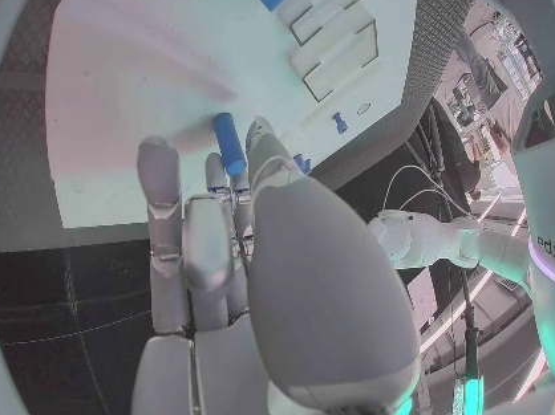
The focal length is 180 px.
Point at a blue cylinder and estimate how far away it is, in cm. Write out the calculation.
Position in the image: (233, 154)
Endpoints: (220, 115), (238, 174)
Span in pixels = √((238 − 220)² + (174 − 115)²) = 62 px
Actual span ≈ 4.2 cm
Distance = focal length × actual span ÷ span in pixels = 180 × 4.2 ÷ 62 = 12.2 cm
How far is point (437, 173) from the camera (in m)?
0.60
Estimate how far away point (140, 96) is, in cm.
8.4
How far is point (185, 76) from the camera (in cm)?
9.3
